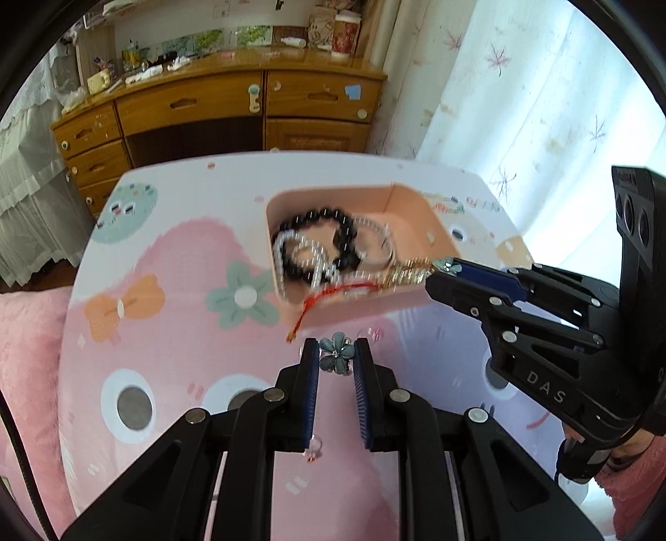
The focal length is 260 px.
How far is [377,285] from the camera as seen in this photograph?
19.0 cm

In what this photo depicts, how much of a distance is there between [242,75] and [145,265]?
1.992 feet

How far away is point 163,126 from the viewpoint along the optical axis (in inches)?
21.91

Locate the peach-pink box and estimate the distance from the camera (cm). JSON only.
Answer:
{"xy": [412, 216], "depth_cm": 28.8}

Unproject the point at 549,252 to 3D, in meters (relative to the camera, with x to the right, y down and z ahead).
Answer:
(0.349, -0.047, 0.300)

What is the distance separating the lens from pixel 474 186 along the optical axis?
1.316 ft

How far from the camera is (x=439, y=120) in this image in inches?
15.71

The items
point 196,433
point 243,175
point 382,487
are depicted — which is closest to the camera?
point 196,433

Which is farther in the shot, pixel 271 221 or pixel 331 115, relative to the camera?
pixel 331 115

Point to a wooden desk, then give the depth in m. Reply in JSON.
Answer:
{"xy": [249, 108], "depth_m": 0.589}

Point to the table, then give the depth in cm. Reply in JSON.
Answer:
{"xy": [166, 333], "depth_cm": 19.4}

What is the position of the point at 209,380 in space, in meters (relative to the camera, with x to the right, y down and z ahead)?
(-0.100, 0.080, 0.182)

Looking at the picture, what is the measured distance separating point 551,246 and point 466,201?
0.17 m

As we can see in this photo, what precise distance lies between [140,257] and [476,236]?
0.43 meters

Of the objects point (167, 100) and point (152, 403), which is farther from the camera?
point (167, 100)

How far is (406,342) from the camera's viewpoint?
227mm

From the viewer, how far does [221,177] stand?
0.30 metres

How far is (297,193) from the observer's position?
24.4cm

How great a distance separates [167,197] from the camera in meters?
0.28

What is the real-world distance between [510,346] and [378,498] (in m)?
0.17
